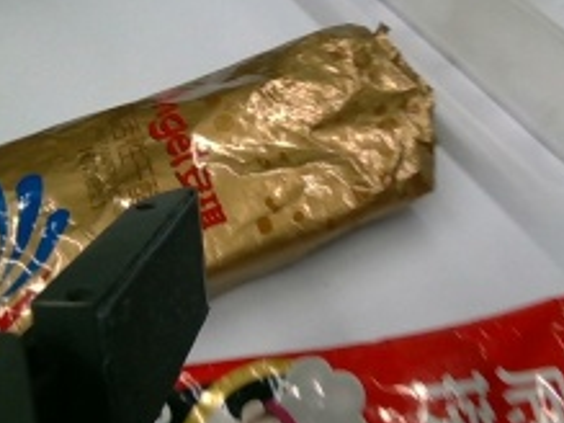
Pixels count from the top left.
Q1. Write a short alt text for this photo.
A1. A dark gripper jaw in front of two shiny packages on a white surface.

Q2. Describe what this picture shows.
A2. A crinkled gold package with red lettering and blue marks lies on a white surface, with part of a red packet with white characters below it and a dark gripper jaw in the foreground.

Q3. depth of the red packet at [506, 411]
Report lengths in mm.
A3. 121

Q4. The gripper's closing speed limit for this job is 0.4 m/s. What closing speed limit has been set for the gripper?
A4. The gripper's closing speed limit is 0.4 m/s.

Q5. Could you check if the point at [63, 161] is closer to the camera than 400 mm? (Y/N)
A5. Y.

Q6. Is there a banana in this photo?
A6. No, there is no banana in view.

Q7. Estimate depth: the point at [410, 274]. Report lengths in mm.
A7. 177

